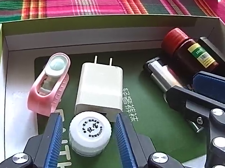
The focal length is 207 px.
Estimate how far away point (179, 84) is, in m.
0.17
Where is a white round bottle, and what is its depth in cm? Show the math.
Position in the image: (90, 133)
Edges: (69, 132), (110, 136)
Span in pixels = √((110 − 69)² + (136 − 132)²) = 41 px
True span ≈ 2.6 cm
Distance from the camera = focal length × true span / span in pixels = 207 × 2.6 / 41 = 13.1 cm
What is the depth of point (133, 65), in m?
0.19
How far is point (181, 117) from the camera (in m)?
0.16
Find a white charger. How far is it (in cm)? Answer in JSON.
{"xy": [100, 87], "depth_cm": 14.6}
